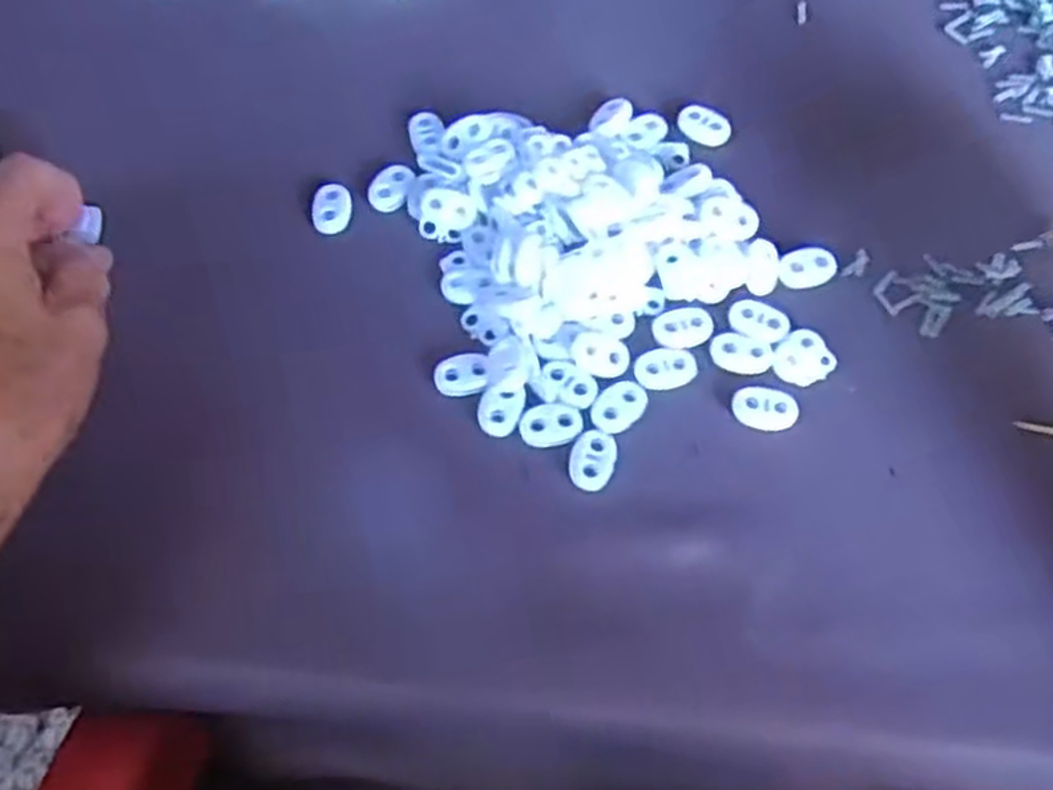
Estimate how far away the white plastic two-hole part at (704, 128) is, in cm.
38.6
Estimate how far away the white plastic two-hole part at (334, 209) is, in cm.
37.3
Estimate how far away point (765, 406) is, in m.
0.329
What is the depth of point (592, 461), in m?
0.321
